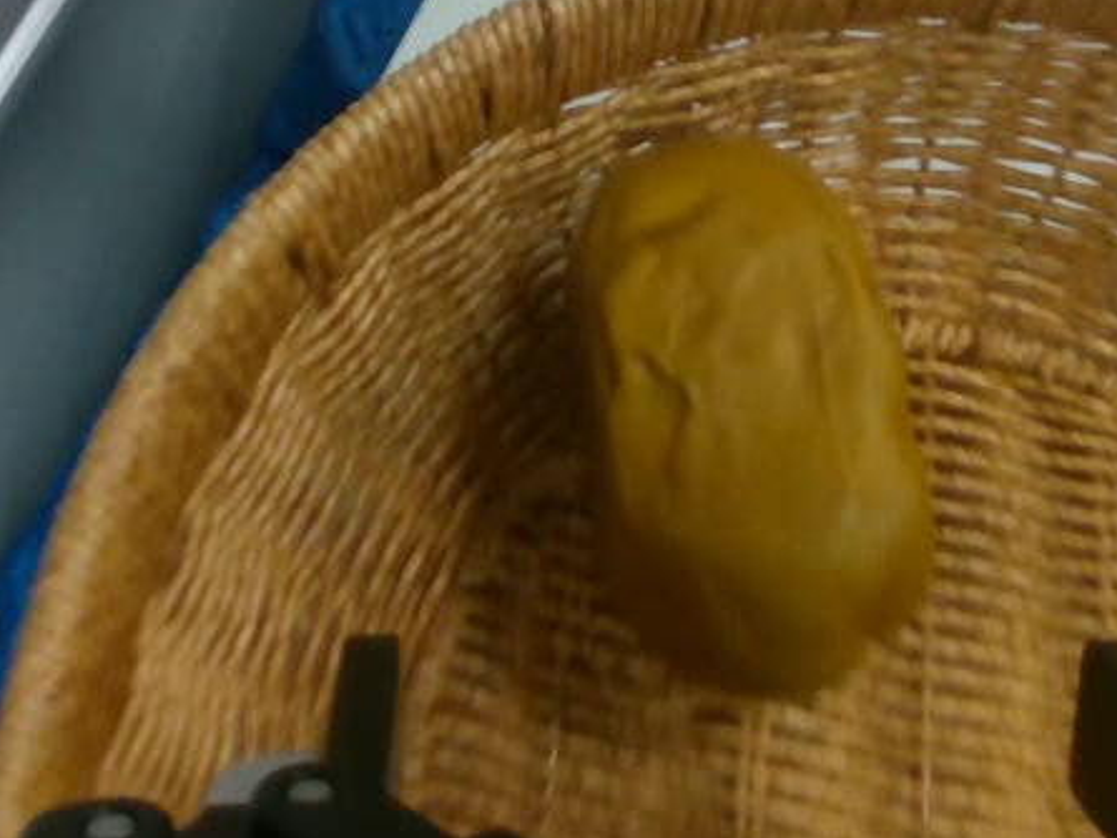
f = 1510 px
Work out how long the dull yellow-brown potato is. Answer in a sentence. At its longest, the dull yellow-brown potato measures roughly 9 centimetres.
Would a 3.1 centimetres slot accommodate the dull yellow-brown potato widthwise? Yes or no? No.
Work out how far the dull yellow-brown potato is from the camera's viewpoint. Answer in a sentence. The image puts the dull yellow-brown potato at a depth of 22 centimetres.
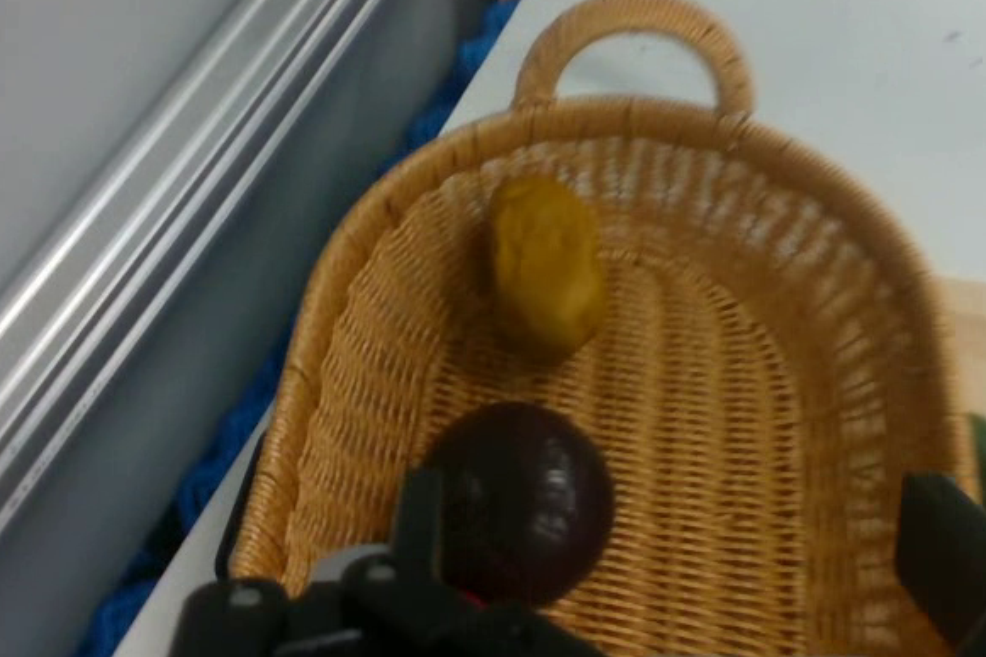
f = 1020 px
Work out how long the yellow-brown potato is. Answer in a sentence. At its longest, the yellow-brown potato measures roughly 8 centimetres.
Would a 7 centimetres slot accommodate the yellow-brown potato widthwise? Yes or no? Yes.
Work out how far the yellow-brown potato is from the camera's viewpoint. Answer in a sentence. The image puts the yellow-brown potato at a depth of 45 centimetres.
